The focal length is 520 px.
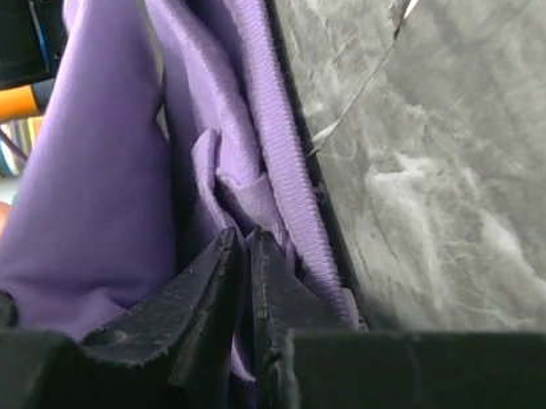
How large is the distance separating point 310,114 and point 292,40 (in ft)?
0.053

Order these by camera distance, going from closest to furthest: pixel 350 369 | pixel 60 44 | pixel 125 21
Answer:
1. pixel 350 369
2. pixel 125 21
3. pixel 60 44

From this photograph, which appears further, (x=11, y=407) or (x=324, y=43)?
(x=324, y=43)

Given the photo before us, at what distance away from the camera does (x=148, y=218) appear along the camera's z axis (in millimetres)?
170

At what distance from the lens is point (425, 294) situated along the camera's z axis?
0.273 feet

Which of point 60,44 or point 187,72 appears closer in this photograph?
point 187,72

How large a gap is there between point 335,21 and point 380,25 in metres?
0.015

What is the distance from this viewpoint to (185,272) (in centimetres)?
10.9

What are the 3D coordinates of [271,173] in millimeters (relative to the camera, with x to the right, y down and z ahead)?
(0, -8, 125)

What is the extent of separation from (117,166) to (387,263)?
0.331 feet

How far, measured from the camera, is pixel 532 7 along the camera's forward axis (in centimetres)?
4.9

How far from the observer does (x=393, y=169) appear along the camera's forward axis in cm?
8.3

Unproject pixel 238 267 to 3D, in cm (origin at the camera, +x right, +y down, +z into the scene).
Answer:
(-0.9, 1.6, 13.8)

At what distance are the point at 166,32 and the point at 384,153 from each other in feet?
0.296

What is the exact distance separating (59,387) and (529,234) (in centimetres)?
4.9

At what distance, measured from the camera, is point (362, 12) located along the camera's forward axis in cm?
7.9

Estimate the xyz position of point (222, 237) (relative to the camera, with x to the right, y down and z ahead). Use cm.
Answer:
(-1.3, 0.8, 13.7)

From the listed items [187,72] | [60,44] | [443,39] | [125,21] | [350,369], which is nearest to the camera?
[350,369]

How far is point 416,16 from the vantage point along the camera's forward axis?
0.067m

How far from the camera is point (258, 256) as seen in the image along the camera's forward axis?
12.2 centimetres

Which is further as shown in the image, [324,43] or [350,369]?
[324,43]

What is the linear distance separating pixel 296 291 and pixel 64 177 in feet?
0.299

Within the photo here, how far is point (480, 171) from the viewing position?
63mm
